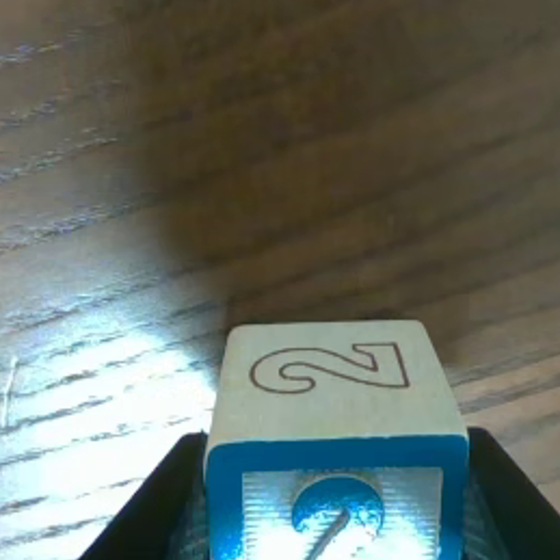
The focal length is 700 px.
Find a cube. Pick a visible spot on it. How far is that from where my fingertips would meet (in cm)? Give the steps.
Where the fingertips would meet: at (322, 488), depth ≈ 9.5 cm
Cube: at (338, 448), depth ≈ 7.5 cm
Forward = object depth − fingertip depth = 7.5 − 9.5 = -2.0 cm
Right of the fingertips ≈ 0.2 cm
Down from the fingertips ≈ -1.1 cm
Distance = √(forward² + right² + down²) = √((-2.0)² + 0.2² + (-1.1)²) = 2.3 cm
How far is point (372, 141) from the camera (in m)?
0.10
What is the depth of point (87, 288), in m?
0.10
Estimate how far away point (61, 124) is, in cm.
9.4
